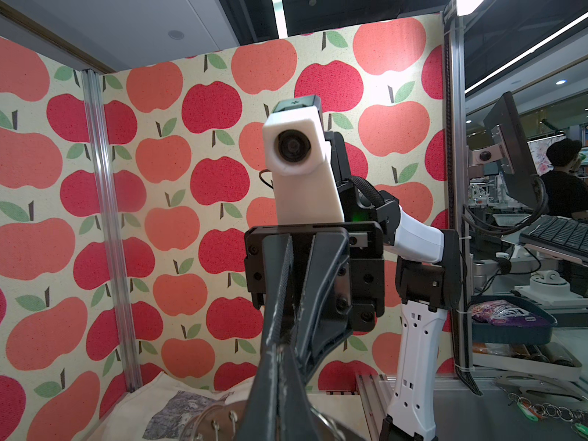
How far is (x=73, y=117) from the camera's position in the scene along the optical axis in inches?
26.35

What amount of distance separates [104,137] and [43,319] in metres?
0.503

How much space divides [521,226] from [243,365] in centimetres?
77.3

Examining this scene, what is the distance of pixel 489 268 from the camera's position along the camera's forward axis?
69.5 centimetres

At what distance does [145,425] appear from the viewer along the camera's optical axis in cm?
53.6

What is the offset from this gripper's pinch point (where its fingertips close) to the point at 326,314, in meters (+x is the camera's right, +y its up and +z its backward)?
(0.028, -0.006, -0.063)

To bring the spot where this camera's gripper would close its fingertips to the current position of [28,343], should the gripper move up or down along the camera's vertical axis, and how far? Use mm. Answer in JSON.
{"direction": "down", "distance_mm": 215}

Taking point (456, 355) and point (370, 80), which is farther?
point (456, 355)

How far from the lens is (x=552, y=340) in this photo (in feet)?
2.648

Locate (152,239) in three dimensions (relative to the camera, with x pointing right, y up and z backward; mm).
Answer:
(-460, -56, -768)

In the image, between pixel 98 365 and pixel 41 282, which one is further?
pixel 98 365

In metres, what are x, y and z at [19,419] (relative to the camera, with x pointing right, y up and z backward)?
(-0.597, -0.405, -0.501)

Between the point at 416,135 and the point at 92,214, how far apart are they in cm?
97.0

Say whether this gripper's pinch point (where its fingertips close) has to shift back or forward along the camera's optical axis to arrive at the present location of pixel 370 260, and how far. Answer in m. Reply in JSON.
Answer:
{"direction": "forward", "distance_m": 0.083}

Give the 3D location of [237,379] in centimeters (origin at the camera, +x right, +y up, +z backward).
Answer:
(-18.7, -48.0, -79.7)

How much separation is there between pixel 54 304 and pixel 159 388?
34.1cm

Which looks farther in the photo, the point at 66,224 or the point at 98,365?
the point at 98,365

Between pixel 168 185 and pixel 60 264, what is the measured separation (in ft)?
1.098

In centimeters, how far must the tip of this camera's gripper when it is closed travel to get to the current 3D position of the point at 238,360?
80.7

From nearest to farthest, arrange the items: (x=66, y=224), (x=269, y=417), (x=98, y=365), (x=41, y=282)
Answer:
(x=269, y=417) → (x=41, y=282) → (x=66, y=224) → (x=98, y=365)

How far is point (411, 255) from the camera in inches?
16.21

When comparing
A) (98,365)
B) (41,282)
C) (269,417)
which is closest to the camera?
(269,417)

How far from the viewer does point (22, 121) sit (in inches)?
21.49

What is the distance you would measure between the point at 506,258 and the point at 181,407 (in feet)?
3.011

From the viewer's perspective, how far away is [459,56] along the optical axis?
0.638m

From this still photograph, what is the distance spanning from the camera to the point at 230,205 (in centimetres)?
73.8

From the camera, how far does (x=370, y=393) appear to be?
0.706m
